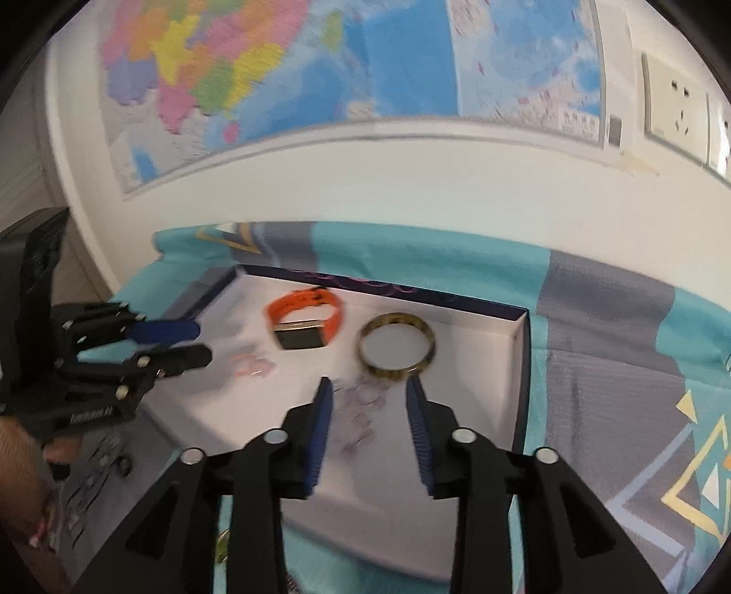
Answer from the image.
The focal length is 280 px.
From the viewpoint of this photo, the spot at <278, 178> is 11.8 inches away.
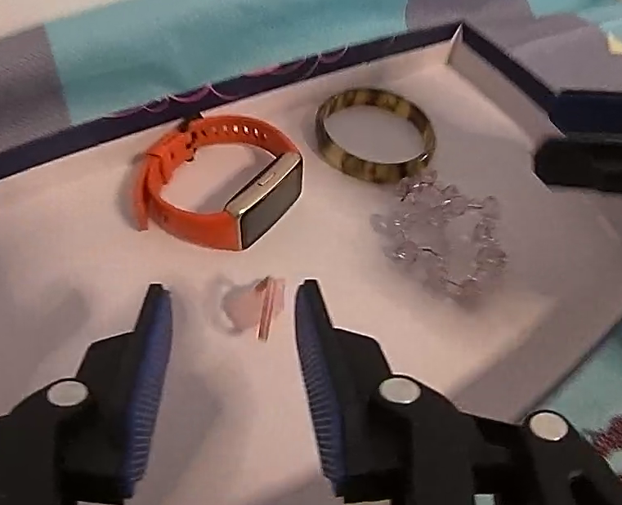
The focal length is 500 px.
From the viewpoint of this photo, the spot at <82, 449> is 2.7 inches away.
